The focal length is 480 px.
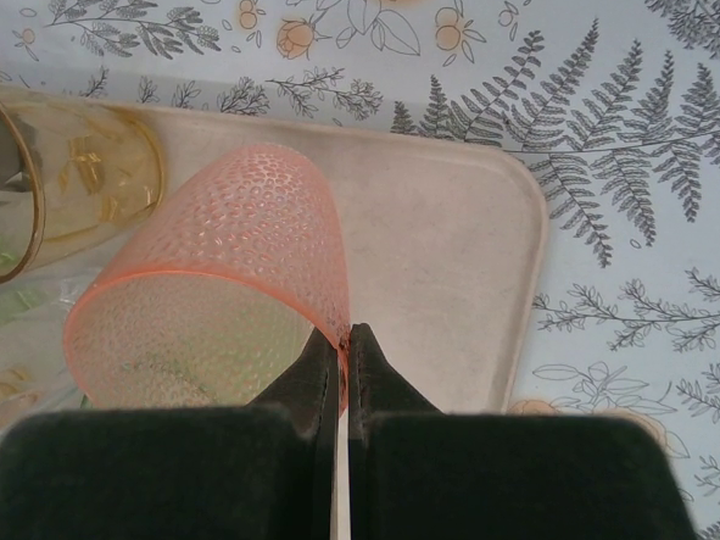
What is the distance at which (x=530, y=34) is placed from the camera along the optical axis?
7.88 inches

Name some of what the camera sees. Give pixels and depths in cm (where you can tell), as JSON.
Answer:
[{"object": "pink glass", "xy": [229, 272]}, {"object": "tray", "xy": [448, 248], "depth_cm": 22.9}, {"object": "amber glass", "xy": [71, 187]}]

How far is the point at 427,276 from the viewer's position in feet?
0.774

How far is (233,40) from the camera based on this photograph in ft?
0.776

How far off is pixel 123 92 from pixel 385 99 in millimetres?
149

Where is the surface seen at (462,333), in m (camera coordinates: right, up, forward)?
(0.051, -0.031, 0.238)

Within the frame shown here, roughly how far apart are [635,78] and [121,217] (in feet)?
0.781

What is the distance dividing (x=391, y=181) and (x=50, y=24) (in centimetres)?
21.4

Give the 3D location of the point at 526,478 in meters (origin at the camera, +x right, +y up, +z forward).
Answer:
(0.011, -0.014, 0.032)

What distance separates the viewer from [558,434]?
34 millimetres

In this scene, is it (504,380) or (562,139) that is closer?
(562,139)

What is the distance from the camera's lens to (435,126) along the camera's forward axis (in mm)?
220

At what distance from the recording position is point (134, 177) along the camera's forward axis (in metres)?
0.235

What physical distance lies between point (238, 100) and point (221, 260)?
158mm

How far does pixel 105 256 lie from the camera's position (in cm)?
28.8

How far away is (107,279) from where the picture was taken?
11.6 cm

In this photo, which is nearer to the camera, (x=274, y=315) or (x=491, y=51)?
(x=274, y=315)

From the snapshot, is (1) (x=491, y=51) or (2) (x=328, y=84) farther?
(2) (x=328, y=84)
